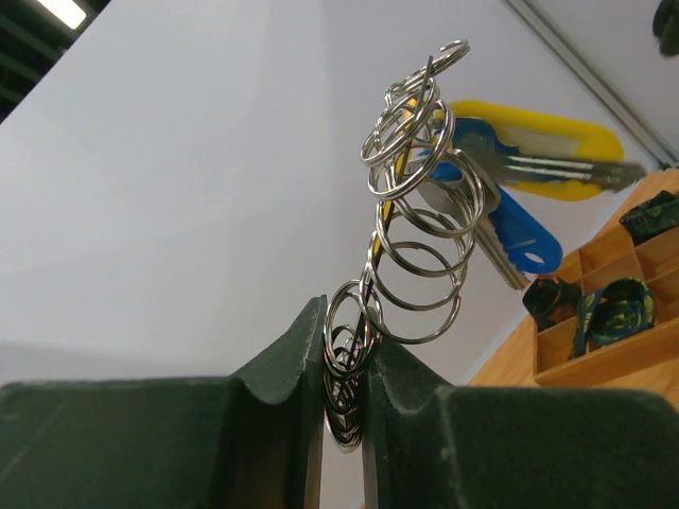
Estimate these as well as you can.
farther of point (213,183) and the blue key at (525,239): Point (213,183)
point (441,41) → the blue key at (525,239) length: 30.4 inches
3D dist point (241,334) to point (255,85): 17.7 inches
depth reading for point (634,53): 26.8 inches
